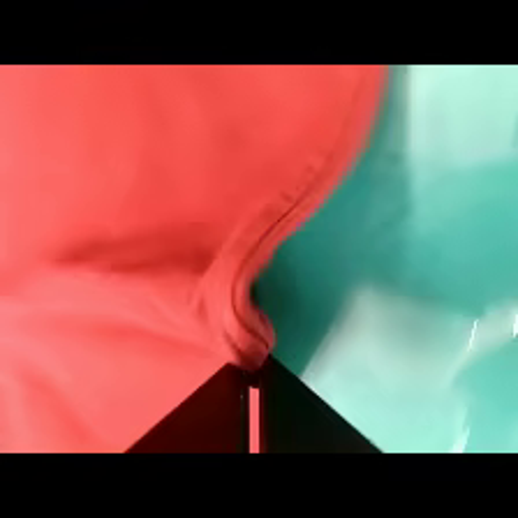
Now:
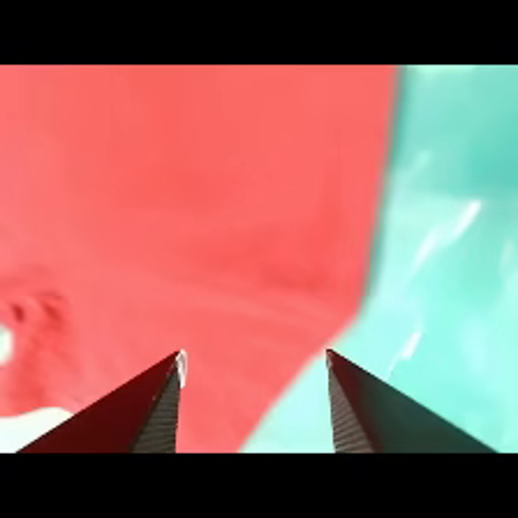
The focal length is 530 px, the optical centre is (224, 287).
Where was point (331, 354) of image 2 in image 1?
on the gripper
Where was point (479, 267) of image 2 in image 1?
out of view
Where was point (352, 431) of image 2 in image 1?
on the gripper
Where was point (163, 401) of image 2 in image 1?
on the gripper
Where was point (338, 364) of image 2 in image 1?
on the gripper
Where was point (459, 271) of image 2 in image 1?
out of view
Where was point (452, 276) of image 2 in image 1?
out of view
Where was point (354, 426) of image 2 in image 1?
on the gripper
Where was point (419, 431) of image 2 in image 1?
on the gripper
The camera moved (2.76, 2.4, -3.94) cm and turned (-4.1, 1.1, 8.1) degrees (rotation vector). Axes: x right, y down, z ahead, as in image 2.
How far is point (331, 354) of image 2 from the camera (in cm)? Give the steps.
Match in image 1: it moves with the camera, so can't triangulate
Estimated depth ≈ 16.2 cm
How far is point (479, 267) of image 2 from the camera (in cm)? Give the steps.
Match in image 1: out of view, so can't triangulate
Estimated depth ≈ 22.2 cm
